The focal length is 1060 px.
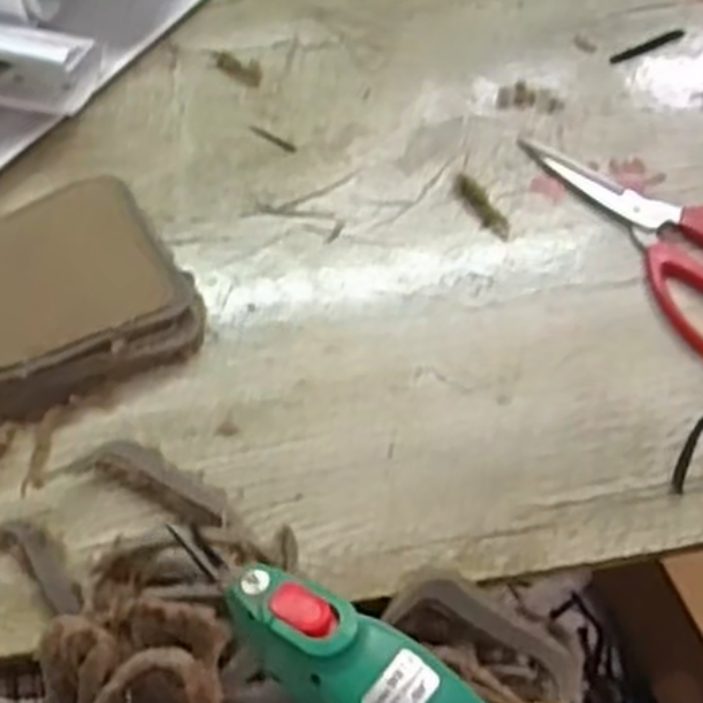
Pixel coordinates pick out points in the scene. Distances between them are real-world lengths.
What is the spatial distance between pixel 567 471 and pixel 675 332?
105 mm

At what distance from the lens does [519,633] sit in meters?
0.514

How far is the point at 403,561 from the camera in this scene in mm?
509

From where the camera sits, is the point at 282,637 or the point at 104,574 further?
the point at 104,574

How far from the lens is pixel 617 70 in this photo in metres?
0.678

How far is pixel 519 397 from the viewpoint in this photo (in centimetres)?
55.8

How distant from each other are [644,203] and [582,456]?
163 mm

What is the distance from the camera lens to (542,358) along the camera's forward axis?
57.2 centimetres

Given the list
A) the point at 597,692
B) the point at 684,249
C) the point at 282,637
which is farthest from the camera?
the point at 597,692

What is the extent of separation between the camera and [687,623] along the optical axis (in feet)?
3.221

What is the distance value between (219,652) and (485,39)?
0.431 meters

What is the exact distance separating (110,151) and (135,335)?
0.463ft

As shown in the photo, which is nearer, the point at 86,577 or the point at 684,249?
the point at 86,577

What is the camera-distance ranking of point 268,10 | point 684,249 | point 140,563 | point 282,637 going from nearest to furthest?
point 282,637
point 140,563
point 684,249
point 268,10

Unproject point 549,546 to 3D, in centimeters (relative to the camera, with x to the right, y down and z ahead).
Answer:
(9.4, 9.4, 52.3)

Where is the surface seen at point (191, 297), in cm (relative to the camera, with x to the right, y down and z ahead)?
(-8.4, -2.8, 54.6)

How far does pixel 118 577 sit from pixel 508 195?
311mm

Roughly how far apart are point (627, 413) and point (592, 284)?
78 millimetres

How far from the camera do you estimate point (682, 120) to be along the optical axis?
66.4cm

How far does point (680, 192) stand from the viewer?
2.063 feet

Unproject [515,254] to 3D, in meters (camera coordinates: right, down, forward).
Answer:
(0.089, -0.054, 0.602)

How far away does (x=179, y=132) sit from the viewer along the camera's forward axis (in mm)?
622

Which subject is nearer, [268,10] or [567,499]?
[567,499]
